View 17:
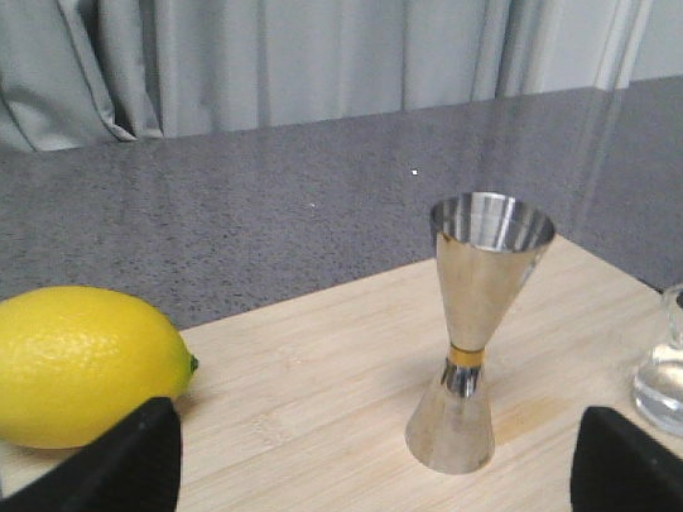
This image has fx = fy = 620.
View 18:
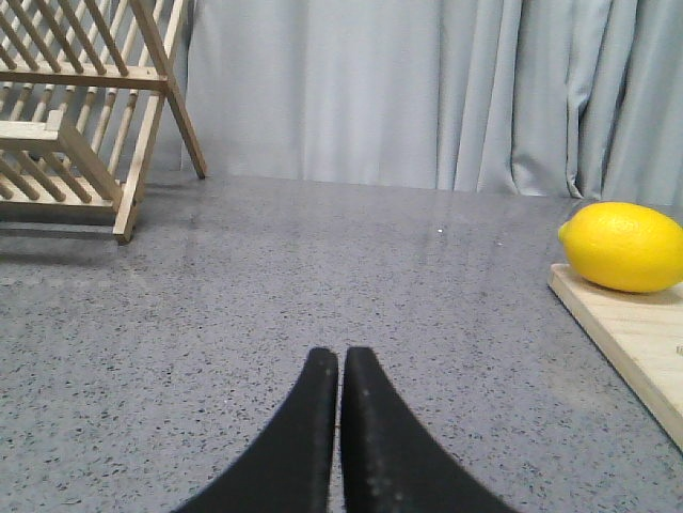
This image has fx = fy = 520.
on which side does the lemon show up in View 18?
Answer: right
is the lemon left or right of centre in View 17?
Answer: left
